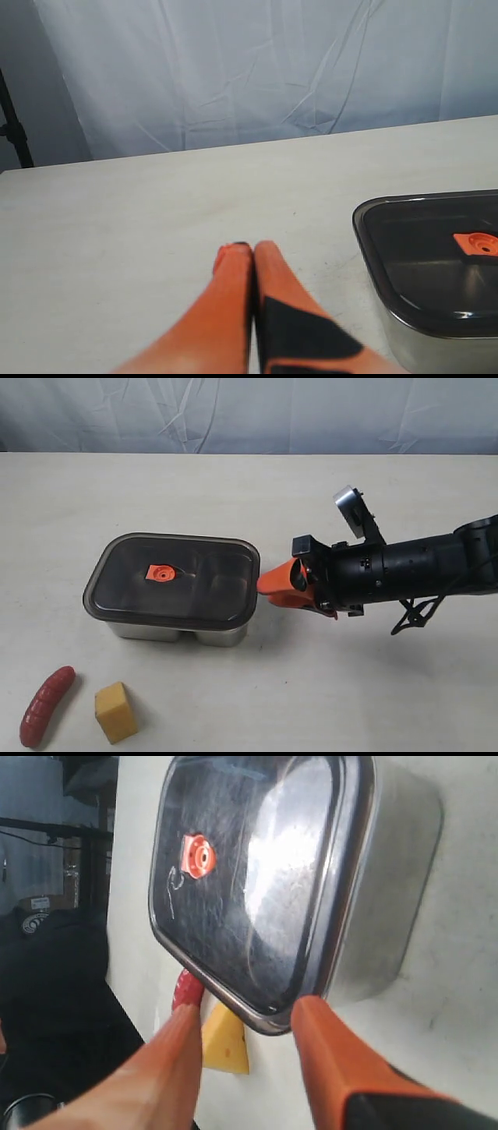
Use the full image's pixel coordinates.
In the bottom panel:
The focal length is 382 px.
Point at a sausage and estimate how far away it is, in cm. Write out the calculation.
Location: (184, 988)
Edges: (174, 989), (201, 996)
Size in the image = √((201 − 174)² + (996 − 989)²) = 28 px
Real size ≈ 3.0 cm
Distance from the camera = focal length × real size / size in the image = 382 × 3.0 / 28 = 40.9 cm
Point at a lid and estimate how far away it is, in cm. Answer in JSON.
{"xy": [257, 888], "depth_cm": 19.5}
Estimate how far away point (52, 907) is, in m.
1.80
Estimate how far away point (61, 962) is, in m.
0.81
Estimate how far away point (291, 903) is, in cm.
17.3
